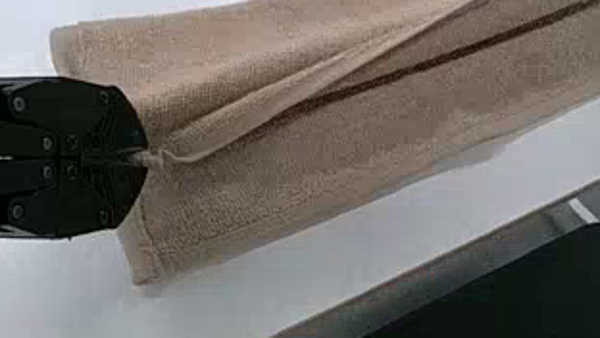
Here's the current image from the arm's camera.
<question>How far back from the lens is the surface at (433, 237)? Answer in metres. Roughly is fine. Digits only.</question>
<answer>0.21</answer>
<question>Along the viewing direction, how far away is the surface at (110, 271)? Answer in metres. Roughly is fine. Digits only.</question>
<answer>0.20</answer>
<question>What is the distance between the camera and the surface at (493, 87)? Answer in metres. Roughly is fine. Digits only.</question>
<answer>0.27</answer>
<question>In terms of distance from the camera, does the surface at (99, 260) exceed the surface at (570, 235)? Reply YES or NO.</question>
<answer>NO</answer>
<question>What is the Euclidean distance between the surface at (570, 235) and the surface at (99, 260)? Answer in metres. Roughly is fine. Digits only.</question>
<answer>0.78</answer>
